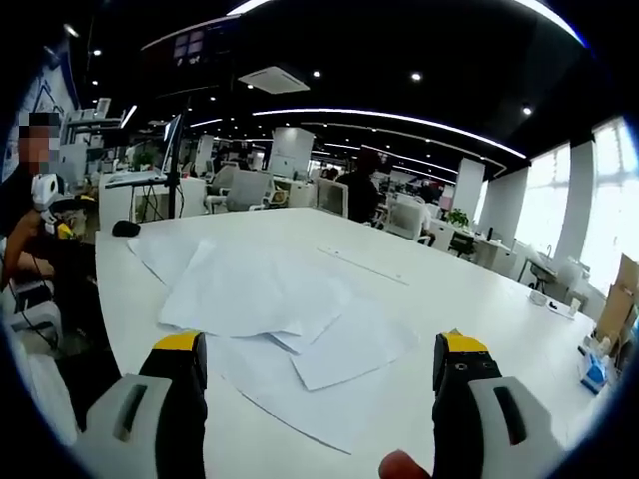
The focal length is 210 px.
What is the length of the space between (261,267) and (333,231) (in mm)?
483

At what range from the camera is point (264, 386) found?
183 mm

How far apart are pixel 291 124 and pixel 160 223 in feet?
16.806

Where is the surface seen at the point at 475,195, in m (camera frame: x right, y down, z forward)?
(3.930, -1.188, 4.144)

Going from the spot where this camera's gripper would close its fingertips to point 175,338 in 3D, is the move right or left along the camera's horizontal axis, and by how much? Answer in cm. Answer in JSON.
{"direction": "left", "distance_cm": 8.4}

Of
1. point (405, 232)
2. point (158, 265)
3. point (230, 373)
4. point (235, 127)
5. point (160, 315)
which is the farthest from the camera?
point (235, 127)

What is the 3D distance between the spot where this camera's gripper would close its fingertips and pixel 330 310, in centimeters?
22.9

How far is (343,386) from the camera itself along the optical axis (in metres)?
0.202

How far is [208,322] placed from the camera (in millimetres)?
247

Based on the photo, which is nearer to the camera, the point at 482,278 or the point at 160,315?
the point at 160,315

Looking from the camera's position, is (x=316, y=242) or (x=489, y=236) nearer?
(x=316, y=242)

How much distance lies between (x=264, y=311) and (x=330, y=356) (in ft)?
0.407

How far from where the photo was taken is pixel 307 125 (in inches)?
187.31

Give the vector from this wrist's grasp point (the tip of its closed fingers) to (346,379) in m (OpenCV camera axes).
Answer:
(0.021, 0.110, 0.085)

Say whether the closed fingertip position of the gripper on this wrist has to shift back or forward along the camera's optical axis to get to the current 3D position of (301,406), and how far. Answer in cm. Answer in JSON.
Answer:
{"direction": "forward", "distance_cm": 4.0}

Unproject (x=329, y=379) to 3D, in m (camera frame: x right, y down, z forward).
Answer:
(0.012, 0.162, 0.209)

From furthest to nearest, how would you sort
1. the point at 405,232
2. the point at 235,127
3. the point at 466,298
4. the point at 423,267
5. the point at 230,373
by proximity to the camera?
the point at 235,127
the point at 405,232
the point at 423,267
the point at 466,298
the point at 230,373

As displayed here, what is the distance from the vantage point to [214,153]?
4.449 m

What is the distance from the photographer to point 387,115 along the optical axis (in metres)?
3.529

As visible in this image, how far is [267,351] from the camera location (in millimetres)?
233

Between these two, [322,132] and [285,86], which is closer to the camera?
[285,86]

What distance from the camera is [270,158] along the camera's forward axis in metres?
4.715

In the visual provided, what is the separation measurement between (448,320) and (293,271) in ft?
1.184

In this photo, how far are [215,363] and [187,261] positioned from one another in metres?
0.271

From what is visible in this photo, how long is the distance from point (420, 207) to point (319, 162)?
3277 mm

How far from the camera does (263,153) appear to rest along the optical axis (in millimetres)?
4760

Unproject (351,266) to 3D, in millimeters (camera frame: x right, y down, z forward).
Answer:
(84, 66, 549)
